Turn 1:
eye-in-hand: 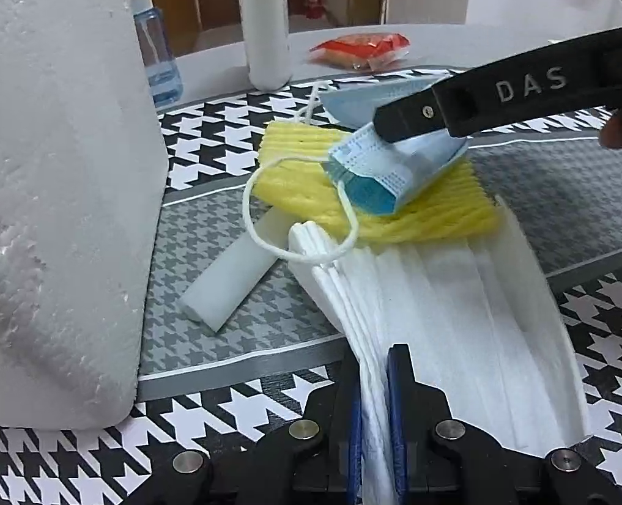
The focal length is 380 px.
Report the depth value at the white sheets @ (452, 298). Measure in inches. ~5.6 inches.
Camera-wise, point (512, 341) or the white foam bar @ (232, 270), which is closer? Point (512, 341).
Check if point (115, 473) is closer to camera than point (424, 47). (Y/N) Y.
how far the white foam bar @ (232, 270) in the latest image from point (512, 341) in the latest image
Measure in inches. ~4.6 inches.
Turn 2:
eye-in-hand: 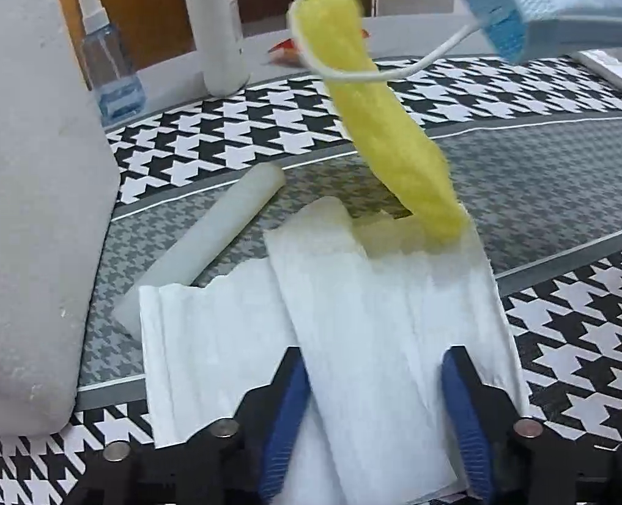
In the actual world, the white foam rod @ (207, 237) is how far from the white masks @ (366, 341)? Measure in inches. ~3.5 inches.
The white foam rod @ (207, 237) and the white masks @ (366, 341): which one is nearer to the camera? The white masks.
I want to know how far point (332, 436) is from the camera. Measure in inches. ~4.1 inches.
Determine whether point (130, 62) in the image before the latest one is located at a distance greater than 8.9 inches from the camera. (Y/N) N.
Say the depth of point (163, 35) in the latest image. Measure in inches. ~80.1 inches.
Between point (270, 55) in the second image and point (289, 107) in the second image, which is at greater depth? Point (270, 55) in the second image.
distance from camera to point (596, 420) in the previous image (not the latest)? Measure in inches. ~4.0 inches.
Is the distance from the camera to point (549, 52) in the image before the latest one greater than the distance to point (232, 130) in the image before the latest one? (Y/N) N.
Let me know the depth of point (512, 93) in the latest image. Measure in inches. ~9.7 inches.
